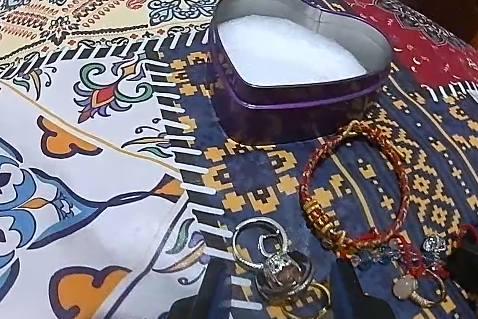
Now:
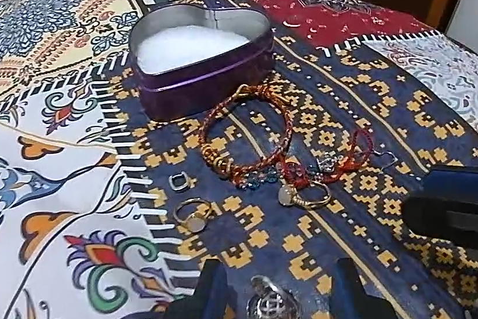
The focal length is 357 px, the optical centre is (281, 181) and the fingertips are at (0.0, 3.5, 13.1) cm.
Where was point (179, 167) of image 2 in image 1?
[269, 219]
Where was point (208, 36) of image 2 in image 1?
[310, 41]
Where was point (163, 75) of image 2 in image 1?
[267, 89]
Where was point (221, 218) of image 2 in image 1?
[325, 305]
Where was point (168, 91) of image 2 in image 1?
[268, 111]
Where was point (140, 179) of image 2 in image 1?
[216, 228]
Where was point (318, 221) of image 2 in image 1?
out of view
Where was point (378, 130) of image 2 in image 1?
out of view
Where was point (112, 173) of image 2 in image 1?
[176, 211]
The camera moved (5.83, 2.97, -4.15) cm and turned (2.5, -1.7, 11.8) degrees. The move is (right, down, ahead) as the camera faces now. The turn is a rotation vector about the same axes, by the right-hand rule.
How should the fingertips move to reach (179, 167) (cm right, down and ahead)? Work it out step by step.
In image 1: (269, 219)
Lens distortion: small
Corrected for the turn = (269, 219) rotated by (-2.5, 1.7, -11.8) degrees = (289, 235)
Parallax in x = 289 - 179 = 110 px
Pixels from centre = 289 - 281 = 8 px
Depth = (focal length · move right - pixels from centre · move ahead) / parallax = (357 · 5.83 - 8 · (-4.15)) / 110 = (2081.31 - (-33.2)) / 110 = 2114.51 / 110 = 19.2 cm
Right of the camera = (x - centre x) · depth / focal length = (179 - 281) · 19.2 / 357 = -5.5 cm
Down from the camera = (y - centre y) · depth / focal length = (167 - 181) · 19.2 / 357 = -0.8 cm
Offset = (right, down, depth) - fingertips = (-5.5, -0.8, 19.2) - (0.0, 3.5, 13.1) = (-5.5, -4.3, 6.1) cm
Between the fingers? no
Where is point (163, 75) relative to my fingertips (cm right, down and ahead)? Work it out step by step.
In image 1: (267, 89)
Lens distortion: too large to triangulate
Depth by eye ≈ 18.5 cm
Right of the camera ≈ -6.6 cm
Down from the camera ≈ -5.9 cm
Offset = (right, down, depth) - fingertips = (-6.6, -5.9, 18.5) - (0.0, 3.5, 13.1) = (-6.6, -9.4, 5.4) cm
Between the fingers? no
